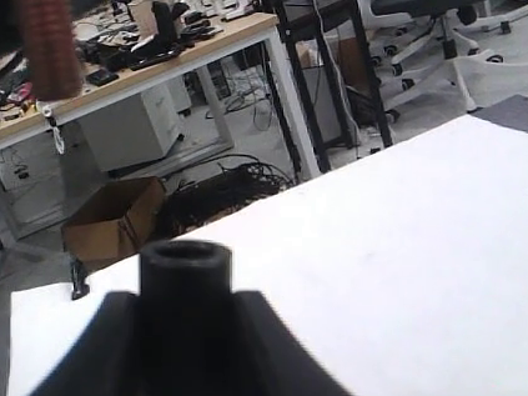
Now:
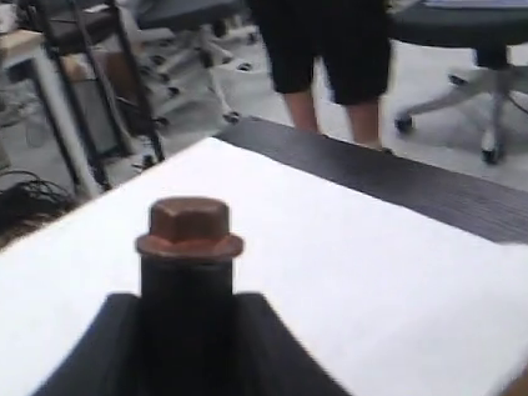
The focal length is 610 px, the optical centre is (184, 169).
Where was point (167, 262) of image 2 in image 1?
moved
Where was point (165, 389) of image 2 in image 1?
moved
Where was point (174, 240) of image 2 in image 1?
moved
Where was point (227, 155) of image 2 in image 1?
[490, 132]
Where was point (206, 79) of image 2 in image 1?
[447, 70]
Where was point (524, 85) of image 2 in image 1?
out of view
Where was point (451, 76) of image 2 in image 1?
out of view
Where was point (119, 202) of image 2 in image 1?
[362, 174]
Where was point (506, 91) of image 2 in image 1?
out of view
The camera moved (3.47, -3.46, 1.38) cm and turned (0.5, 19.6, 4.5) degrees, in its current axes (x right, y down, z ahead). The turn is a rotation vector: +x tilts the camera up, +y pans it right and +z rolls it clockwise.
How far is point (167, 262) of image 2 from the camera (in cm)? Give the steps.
Match in image 1: it moved, so can't triangulate
Depth by eye ≈ 10.5 cm
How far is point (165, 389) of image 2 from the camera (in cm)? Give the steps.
Match in image 1: it moved, so can't triangulate
Depth by eye ≈ 10.7 cm
